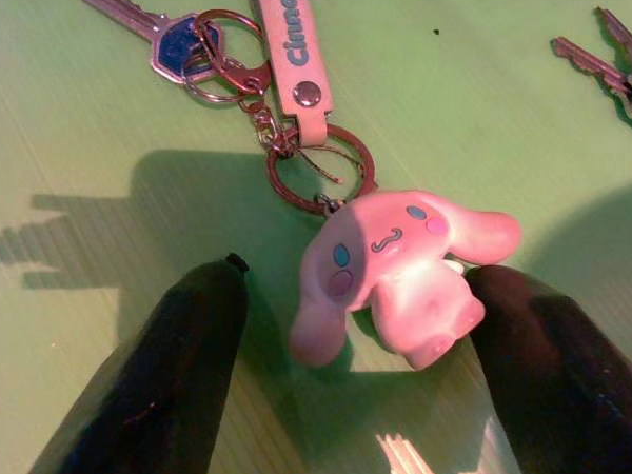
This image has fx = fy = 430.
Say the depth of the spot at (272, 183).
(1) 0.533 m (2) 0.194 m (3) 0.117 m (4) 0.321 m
3
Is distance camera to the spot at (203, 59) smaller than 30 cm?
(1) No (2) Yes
2
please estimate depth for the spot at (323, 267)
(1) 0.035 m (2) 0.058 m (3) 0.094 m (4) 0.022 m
3
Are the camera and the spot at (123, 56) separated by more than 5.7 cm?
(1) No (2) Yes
2
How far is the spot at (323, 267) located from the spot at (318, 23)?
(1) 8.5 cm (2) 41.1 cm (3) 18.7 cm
1
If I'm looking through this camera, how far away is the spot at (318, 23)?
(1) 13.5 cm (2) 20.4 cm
1
